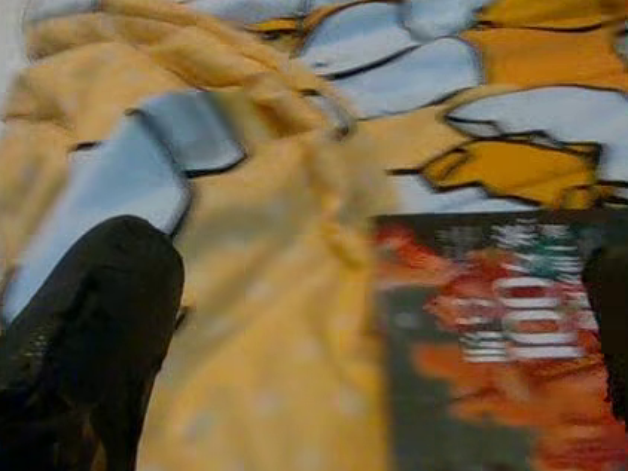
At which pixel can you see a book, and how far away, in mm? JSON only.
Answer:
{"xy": [518, 360], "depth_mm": 237}

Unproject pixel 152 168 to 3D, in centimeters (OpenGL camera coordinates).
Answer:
(-7.7, 3.2, -29.0)

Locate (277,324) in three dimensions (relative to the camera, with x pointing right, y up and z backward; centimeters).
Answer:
(-1.5, -3.8, -25.9)

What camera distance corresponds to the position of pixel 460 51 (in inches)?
18.32

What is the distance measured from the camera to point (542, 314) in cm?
25.4

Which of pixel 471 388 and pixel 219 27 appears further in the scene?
pixel 219 27

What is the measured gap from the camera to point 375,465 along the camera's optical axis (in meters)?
0.21

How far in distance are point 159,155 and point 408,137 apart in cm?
15.8

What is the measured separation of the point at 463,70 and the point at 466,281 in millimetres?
229

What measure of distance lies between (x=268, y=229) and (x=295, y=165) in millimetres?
42

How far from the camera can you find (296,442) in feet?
0.71

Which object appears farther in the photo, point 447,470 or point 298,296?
point 298,296

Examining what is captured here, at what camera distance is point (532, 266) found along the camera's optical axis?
275mm

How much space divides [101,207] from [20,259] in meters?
0.04

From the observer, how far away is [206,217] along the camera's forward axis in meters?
0.28

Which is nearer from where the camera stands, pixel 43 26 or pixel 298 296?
pixel 298 296

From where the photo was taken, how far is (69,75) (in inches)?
14.36

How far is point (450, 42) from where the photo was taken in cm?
47.5
